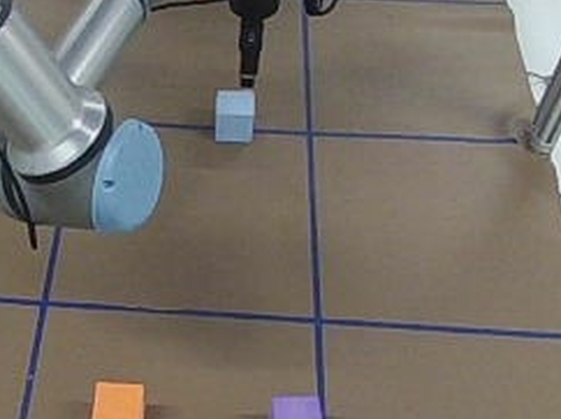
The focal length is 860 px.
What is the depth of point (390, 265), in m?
1.294
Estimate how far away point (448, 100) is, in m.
1.507
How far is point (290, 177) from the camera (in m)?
1.397
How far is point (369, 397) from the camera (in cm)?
115.9
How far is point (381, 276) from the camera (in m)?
1.279
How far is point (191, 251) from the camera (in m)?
1.305
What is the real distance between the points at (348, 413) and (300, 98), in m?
0.634
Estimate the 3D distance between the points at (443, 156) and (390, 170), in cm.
10.1
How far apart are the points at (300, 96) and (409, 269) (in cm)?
41.2
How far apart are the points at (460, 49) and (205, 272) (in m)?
0.726
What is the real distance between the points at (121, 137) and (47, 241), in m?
0.492
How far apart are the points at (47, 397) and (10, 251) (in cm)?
27.0
